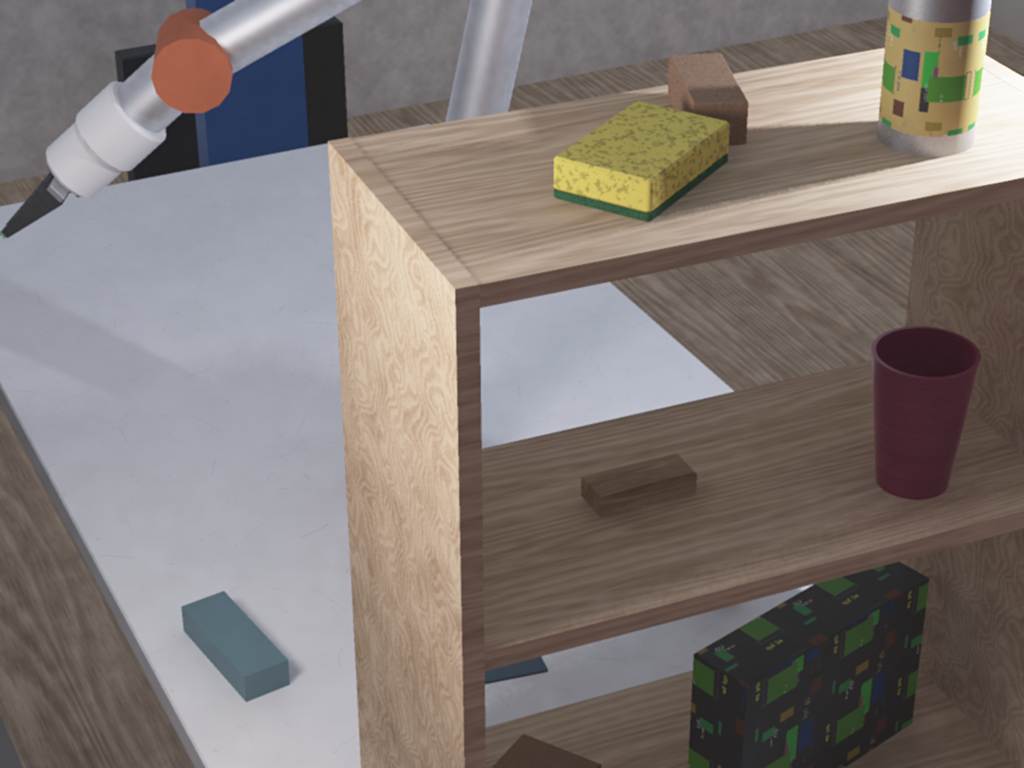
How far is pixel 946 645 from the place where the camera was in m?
1.787

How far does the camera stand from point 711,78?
4.800ft

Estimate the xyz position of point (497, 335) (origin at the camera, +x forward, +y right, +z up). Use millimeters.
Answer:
(2400, -17, 56)

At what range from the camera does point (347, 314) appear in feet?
4.899

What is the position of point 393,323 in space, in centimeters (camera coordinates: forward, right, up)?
(139.2, -7.9, 4.1)

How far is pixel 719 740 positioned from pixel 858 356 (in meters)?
2.634

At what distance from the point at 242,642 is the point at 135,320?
26.97 inches

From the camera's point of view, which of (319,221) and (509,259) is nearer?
(509,259)

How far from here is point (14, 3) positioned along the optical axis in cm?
473.1

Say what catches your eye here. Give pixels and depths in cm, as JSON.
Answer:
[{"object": "cup", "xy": [920, 407], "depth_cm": 151.4}]

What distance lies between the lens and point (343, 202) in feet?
4.740

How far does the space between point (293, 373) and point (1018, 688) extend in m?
0.949

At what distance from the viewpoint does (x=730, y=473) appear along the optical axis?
1.597 m

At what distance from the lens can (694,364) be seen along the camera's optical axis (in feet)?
7.677

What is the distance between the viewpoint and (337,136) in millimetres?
4629

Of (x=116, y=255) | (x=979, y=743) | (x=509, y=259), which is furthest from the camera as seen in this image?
(x=116, y=255)

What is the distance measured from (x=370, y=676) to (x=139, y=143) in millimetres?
539

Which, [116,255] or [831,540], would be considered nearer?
[831,540]
